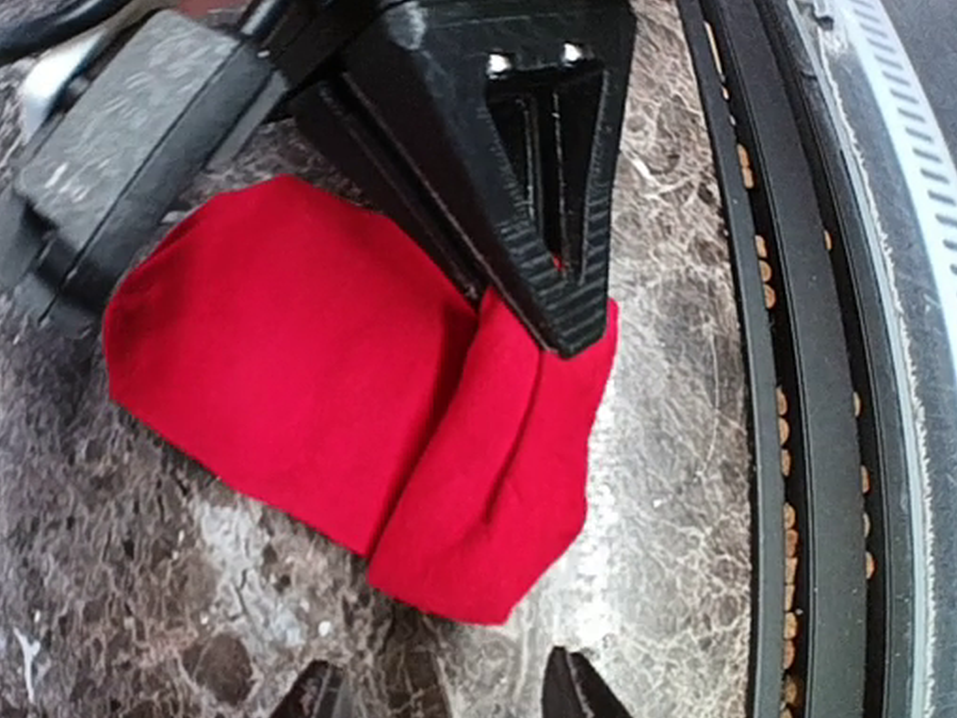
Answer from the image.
How far ahead, along the approach direction, is the red fabric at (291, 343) from the gripper fingers?
=> 0.079 m
how far is the red fabric off the gripper centerline, left or right?
=> left by 0.036 m
